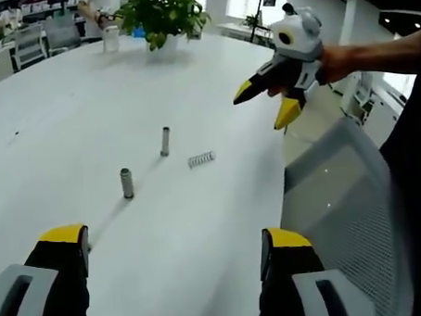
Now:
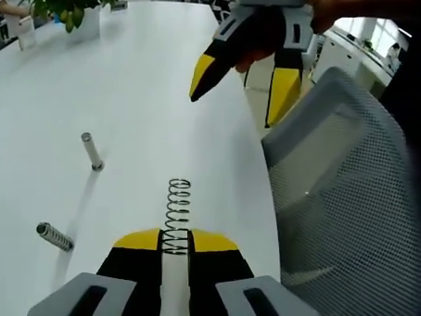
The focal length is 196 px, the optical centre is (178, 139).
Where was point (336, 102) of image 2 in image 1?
[343, 142]
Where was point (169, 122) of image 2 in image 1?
[221, 138]
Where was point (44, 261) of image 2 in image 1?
[104, 202]
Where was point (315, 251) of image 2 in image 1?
hidden
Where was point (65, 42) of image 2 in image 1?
[145, 56]
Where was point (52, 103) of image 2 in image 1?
[133, 103]
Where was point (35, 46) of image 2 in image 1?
[117, 53]
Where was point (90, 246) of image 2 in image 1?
[145, 200]
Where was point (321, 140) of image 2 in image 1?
[328, 171]
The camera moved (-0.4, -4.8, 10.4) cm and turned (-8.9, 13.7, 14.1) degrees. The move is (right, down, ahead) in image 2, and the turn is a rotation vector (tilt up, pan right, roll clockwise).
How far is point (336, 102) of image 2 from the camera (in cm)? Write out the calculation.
Same point in image 1: (343, 142)
Lens distortion: too large to triangulate
Depth by eye ≈ 19.0 cm
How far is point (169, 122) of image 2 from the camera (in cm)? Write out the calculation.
Same point in image 1: (221, 138)
Lens distortion: small
Without the rotation = (221, 138) rotated by (8.9, -13.7, -14.1) degrees = (169, 103)
Parallax in y = 103 - 122 = -19 px
Pixels from centre = 103 - 139 = -36 px
Depth = (focal length * move down - pixels from centre * move ahead) / parallax = (196 * (-4.8) - (-36) * 10.4) / (-19) = (-940.8 - (-374.4)) / (-19) = -566.4 / (-19) = 29.8 cm
